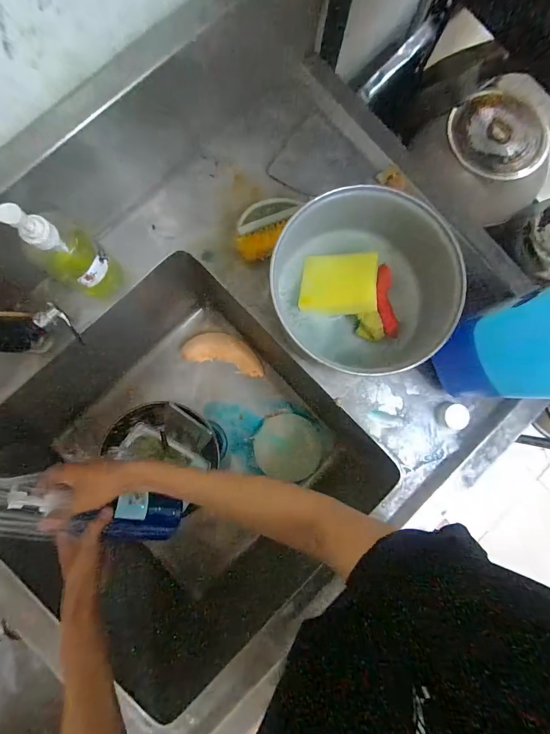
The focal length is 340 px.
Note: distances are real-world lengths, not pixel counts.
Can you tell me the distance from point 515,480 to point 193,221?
1.734 m

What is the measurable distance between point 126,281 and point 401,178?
0.471m

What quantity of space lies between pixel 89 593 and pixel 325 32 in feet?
2.833

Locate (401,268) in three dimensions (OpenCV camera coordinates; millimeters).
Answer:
(191, -149, 515)

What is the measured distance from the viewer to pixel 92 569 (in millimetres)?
410

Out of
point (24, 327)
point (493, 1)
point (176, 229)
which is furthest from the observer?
point (493, 1)

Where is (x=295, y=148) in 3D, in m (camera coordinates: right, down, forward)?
(0.034, -0.354, 0.551)

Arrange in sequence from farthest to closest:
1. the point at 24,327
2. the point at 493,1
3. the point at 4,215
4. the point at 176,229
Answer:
the point at 493,1 > the point at 176,229 > the point at 24,327 > the point at 4,215

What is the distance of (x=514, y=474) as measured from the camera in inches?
60.36

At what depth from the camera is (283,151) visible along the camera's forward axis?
0.547 metres

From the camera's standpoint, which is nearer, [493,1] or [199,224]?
[199,224]

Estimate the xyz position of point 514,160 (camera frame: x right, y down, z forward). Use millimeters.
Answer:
(495, -427, 702)

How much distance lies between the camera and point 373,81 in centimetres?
72.4

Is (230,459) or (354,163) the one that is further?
(230,459)

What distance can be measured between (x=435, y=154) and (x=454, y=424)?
1.913 ft

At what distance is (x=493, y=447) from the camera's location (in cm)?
53.6

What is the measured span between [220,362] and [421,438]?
0.499 m

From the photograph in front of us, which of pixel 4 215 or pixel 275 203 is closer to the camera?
pixel 4 215

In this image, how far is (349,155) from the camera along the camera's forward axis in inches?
22.33

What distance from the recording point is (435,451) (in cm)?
53.4

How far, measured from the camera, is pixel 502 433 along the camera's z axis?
0.539 metres

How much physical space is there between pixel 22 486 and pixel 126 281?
1.061 feet

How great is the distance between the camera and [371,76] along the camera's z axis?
71.6 cm
